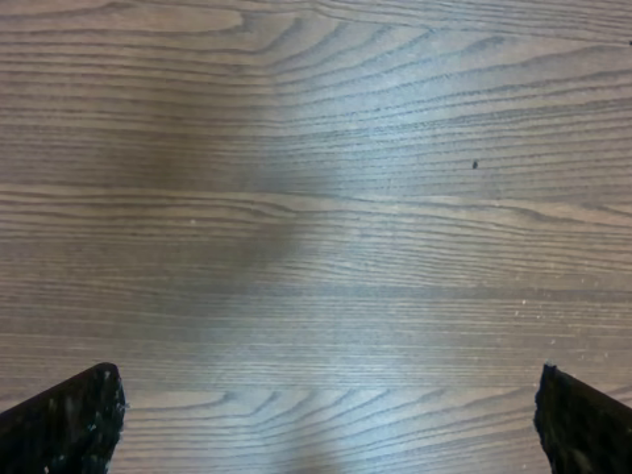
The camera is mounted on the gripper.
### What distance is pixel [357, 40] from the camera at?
30.0 cm.

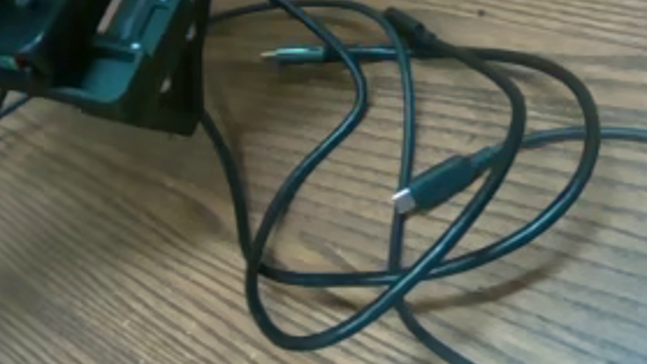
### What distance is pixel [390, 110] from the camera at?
31.3 cm.

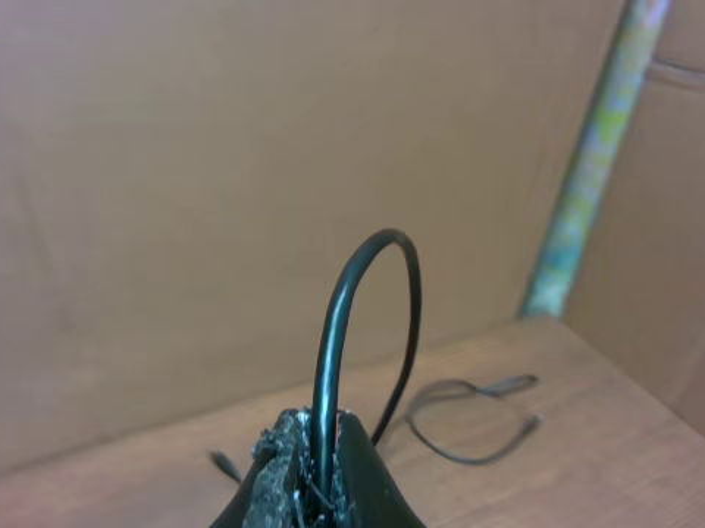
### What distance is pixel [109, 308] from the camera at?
51.0 cm.

